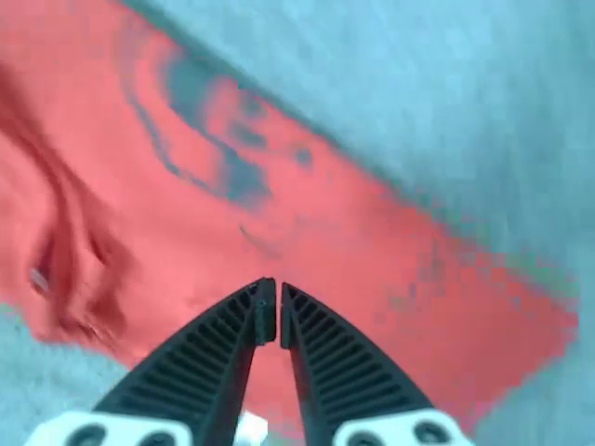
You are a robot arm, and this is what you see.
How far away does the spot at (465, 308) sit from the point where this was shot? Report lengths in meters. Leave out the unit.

0.210

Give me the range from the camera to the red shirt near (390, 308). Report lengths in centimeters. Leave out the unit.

20.8

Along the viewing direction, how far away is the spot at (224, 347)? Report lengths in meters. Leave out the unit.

0.101

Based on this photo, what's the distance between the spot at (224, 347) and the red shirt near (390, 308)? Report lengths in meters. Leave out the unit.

0.124

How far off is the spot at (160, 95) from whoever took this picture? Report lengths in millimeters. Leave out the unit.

172

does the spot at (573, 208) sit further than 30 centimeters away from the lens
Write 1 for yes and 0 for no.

0

